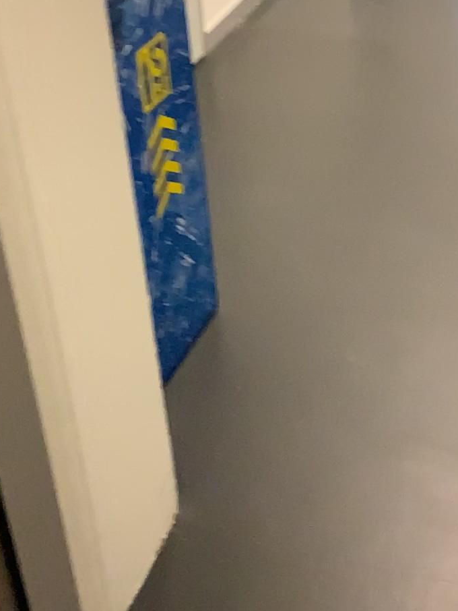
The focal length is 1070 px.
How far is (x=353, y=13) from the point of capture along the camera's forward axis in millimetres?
4472

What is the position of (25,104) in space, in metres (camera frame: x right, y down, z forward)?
(-0.25, -0.25, 1.34)

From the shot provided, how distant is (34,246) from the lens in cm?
140

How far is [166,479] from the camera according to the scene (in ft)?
6.40

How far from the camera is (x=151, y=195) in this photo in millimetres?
2158

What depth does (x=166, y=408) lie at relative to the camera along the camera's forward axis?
2.28 m

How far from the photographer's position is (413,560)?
6.22ft

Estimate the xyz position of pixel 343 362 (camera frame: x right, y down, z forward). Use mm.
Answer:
(257, 128, 2408)

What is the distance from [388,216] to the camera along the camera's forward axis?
297cm

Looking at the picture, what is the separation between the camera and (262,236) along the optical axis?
293 cm

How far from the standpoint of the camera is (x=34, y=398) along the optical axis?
139cm

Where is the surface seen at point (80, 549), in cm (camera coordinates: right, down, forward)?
(-21, 35, 155)
